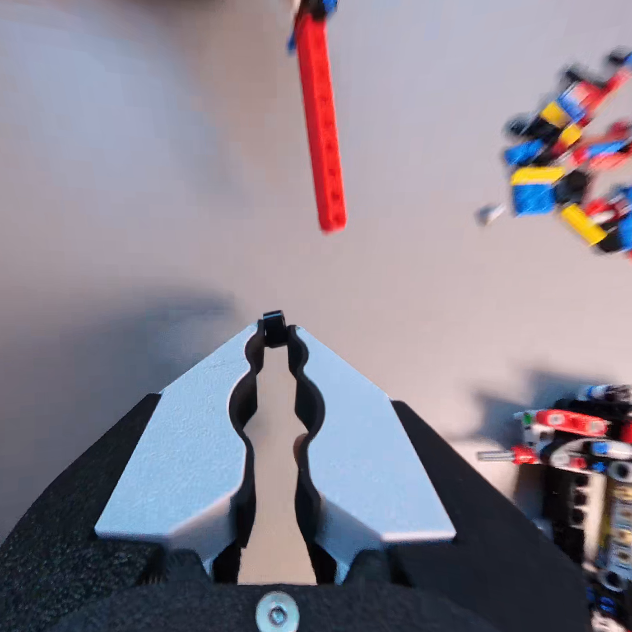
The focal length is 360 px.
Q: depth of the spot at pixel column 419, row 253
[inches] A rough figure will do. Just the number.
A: 8
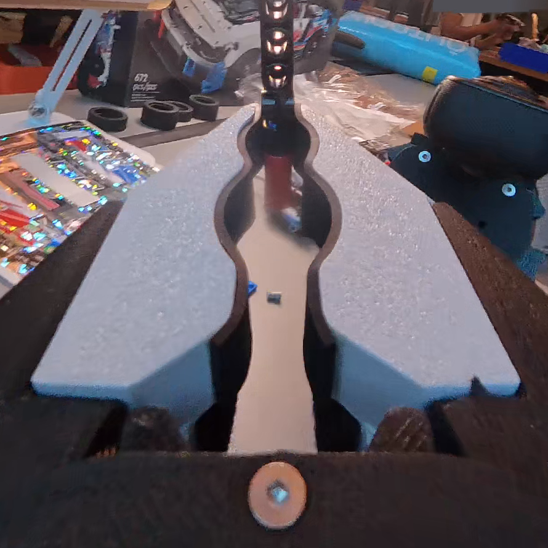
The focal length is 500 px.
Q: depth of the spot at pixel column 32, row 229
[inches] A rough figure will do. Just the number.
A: 14
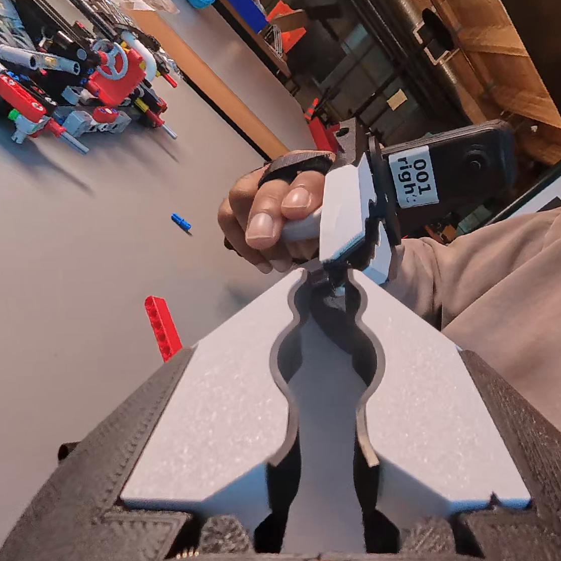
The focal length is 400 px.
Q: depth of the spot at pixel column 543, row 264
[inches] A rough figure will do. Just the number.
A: 14
